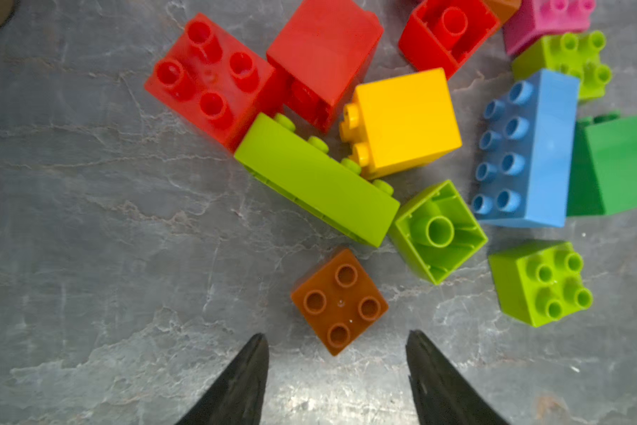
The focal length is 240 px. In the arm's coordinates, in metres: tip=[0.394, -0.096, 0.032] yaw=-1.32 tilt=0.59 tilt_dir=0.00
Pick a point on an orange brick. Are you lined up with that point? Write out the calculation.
Orange brick: pixel (339, 301)
Going straight down, the gripper lands at: (334, 345)
Error right in the image ≈ 0.002 m
Error up in the image ≈ 0.017 m
Image right, in the arm's axes = (cos(yaw), sin(yaw)) = (cos(-1.32), sin(-1.32)) = (0.248, -0.969)
Image up, in the arm's axes = (-sin(yaw), cos(yaw)) = (0.969, 0.248)
Move = error right × image right + error up × image up = 0.002 × (0.248, -0.969) + 0.017 × (0.969, 0.248) = (0.017, 0.002) m
New position = tip + move = (0.394, -0.096) + (0.017, 0.002) = (0.411, -0.094) m
Distance to move = √(0.017² + 0.002²) = 0.017 m
Lined up (within 0.02 m)? 0.017 < 0.02, so yes
